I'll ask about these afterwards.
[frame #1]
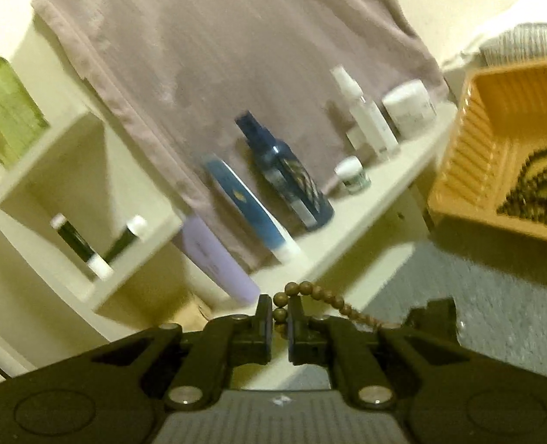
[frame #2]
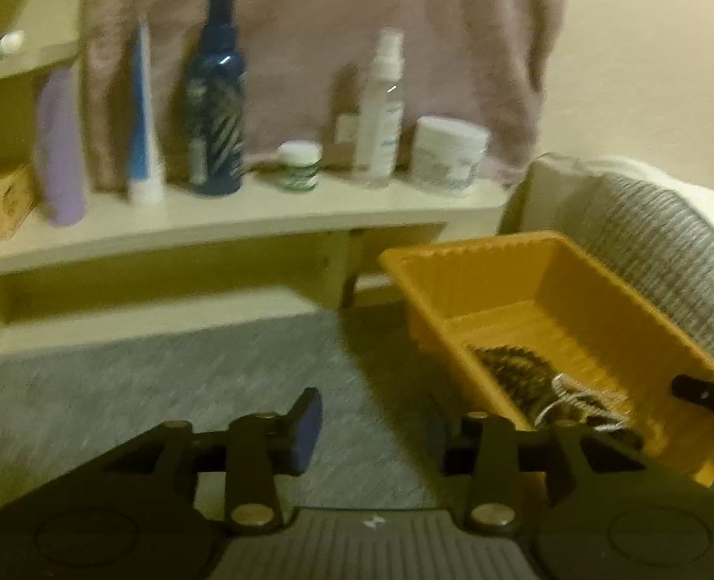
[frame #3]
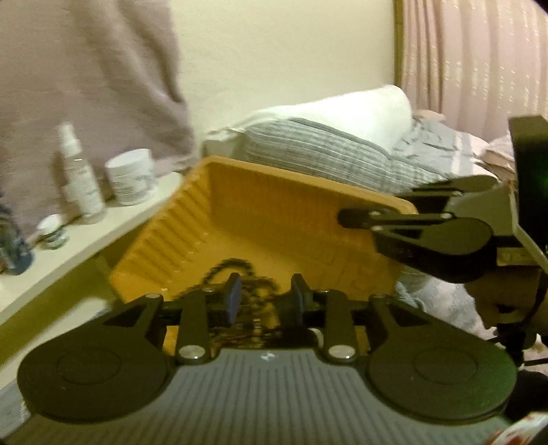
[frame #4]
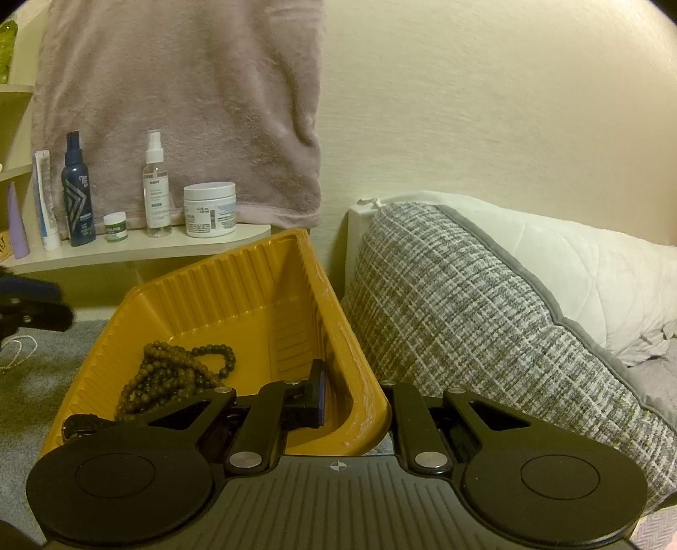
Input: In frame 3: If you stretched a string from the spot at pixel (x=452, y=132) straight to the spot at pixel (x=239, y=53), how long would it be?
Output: It comes to 134.6 centimetres.
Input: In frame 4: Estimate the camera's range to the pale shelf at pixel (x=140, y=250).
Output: The camera is 29.6 centimetres from the pale shelf at pixel (x=140, y=250).
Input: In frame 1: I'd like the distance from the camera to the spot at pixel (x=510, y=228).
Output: Estimated at 23.7 centimetres.
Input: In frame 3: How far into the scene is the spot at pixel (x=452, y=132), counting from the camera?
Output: 115.7 centimetres or so.
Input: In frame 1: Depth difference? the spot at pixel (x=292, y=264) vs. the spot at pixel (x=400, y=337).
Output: 25.6 centimetres.
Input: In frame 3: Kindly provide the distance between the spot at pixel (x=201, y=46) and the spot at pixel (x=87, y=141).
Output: They're about 28.1 centimetres apart.
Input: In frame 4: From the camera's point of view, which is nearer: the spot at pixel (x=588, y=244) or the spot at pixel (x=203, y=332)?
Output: That would be the spot at pixel (x=203, y=332).
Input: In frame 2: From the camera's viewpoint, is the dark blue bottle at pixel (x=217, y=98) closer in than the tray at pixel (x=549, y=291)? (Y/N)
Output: Y
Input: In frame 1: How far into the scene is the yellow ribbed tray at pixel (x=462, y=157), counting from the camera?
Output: The camera is 33.8 centimetres from the yellow ribbed tray at pixel (x=462, y=157).
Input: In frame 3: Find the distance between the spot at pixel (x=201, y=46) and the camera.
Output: Roughly 39.1 centimetres.
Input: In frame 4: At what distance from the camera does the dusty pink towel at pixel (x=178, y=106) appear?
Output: The depth is 30.0 centimetres.
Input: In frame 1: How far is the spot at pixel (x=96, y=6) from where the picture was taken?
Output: 25.5 centimetres, roughly.
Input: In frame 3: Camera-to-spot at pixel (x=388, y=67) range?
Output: The camera is 150.5 centimetres from the spot at pixel (x=388, y=67).
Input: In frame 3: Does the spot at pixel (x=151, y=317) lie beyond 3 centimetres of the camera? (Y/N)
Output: Y
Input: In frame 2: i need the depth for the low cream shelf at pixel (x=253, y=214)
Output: Estimated at 26.8 centimetres.
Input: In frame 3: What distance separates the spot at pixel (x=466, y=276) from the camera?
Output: About 10.2 centimetres from the camera.
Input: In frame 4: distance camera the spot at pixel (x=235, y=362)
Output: It's 24.6 centimetres away.
